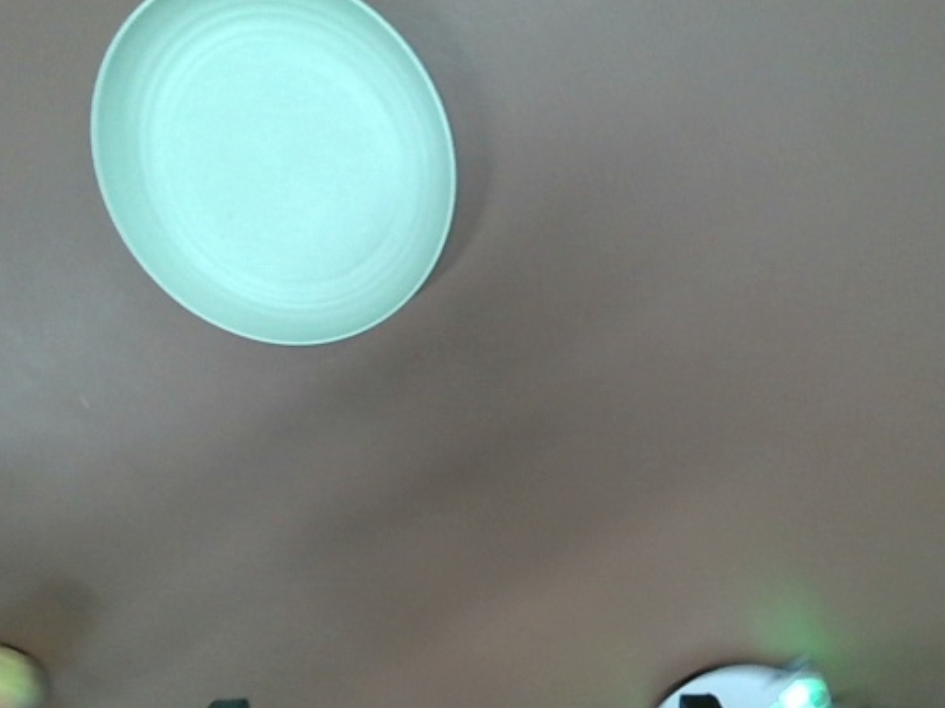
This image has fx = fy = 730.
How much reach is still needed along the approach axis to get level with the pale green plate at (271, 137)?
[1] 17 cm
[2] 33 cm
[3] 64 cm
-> [2]
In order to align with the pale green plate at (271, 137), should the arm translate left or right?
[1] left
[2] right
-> [1]
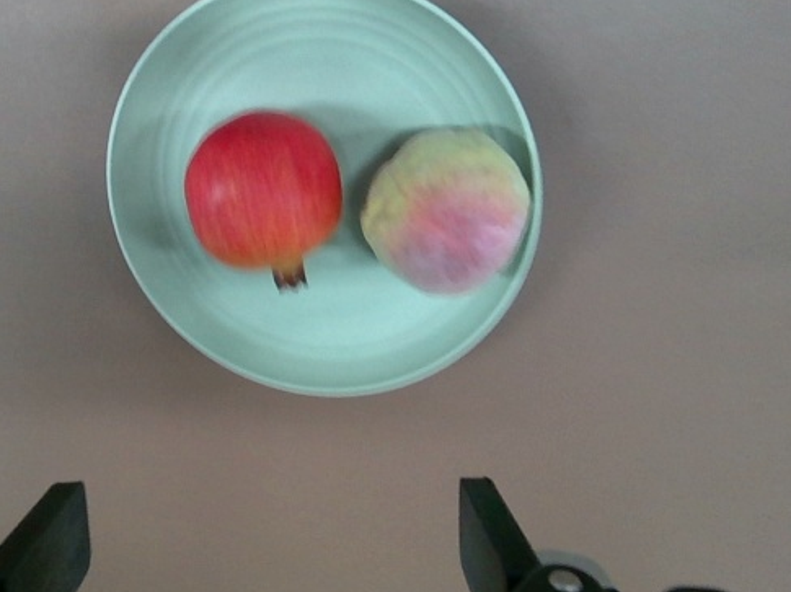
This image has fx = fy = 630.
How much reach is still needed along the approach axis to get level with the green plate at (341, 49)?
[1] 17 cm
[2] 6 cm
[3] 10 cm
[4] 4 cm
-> [1]
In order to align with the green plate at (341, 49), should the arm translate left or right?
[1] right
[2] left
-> [1]
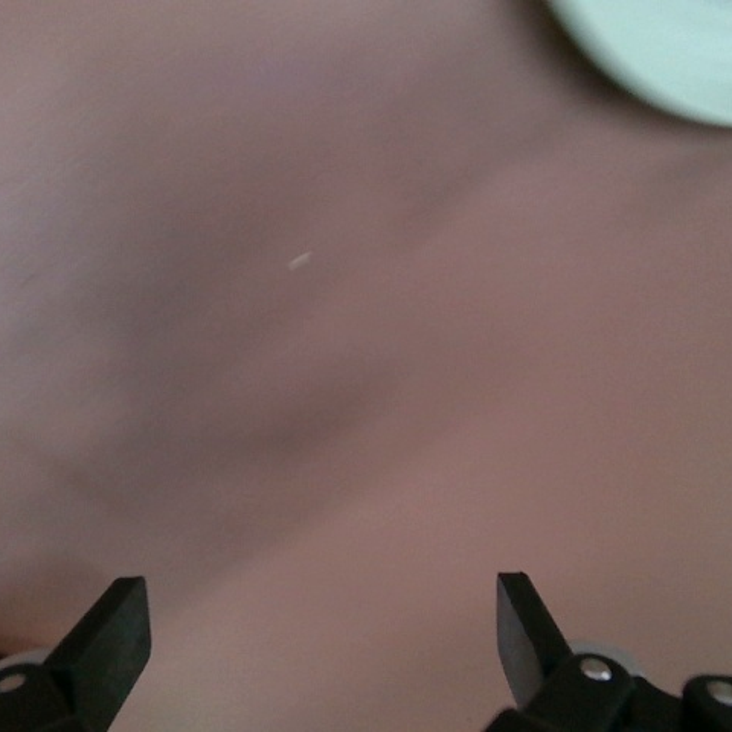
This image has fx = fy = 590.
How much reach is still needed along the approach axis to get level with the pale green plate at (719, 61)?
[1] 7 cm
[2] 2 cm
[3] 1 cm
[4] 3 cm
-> [1]
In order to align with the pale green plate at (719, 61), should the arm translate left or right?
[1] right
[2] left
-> [1]
